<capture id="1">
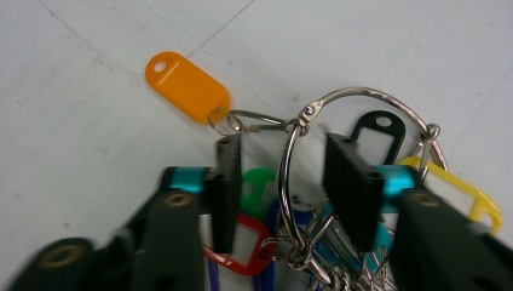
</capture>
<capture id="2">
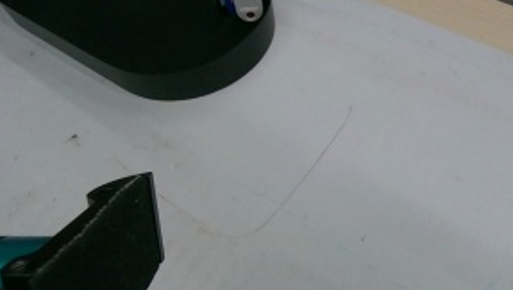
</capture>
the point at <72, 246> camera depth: 6.5 cm
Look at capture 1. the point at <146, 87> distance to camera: 13.1 cm
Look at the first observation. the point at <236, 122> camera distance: 12.7 cm
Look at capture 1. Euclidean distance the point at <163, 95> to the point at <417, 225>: 11.5 cm
